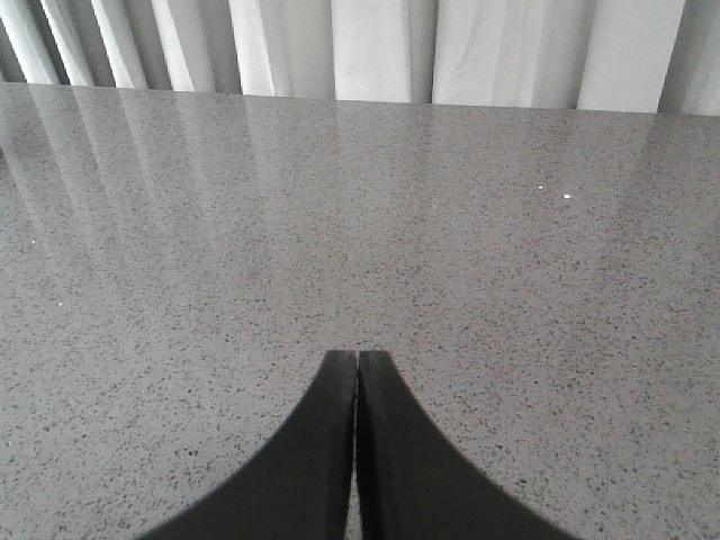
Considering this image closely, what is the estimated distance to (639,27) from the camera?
2.086ft

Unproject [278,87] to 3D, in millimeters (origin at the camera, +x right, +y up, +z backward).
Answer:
(-109, 236, -775)

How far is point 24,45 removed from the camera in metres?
0.797

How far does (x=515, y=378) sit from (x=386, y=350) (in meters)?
0.091

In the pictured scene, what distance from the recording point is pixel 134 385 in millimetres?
385

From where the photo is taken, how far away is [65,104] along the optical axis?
2.552ft

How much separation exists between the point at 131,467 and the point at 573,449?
26.6 centimetres

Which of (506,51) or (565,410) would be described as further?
(506,51)

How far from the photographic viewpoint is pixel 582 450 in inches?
13.13

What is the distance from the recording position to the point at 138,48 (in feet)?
2.625

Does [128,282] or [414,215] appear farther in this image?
[414,215]

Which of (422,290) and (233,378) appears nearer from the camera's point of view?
(233,378)

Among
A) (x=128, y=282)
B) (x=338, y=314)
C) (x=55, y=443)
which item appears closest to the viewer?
(x=55, y=443)

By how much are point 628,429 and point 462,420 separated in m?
0.100

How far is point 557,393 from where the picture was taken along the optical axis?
36.7 cm

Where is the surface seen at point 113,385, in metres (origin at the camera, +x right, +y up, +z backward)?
(-0.168, -0.089, -0.386)

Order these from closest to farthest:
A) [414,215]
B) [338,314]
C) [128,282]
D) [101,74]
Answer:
[338,314] < [128,282] < [414,215] < [101,74]

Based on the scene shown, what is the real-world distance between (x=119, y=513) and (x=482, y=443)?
0.214 m

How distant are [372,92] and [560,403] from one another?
51.6 cm

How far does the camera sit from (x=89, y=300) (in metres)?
0.454

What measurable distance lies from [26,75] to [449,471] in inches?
37.68

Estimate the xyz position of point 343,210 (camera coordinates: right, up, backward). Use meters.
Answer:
(-0.013, 0.045, -0.546)

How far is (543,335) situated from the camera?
16.02 inches
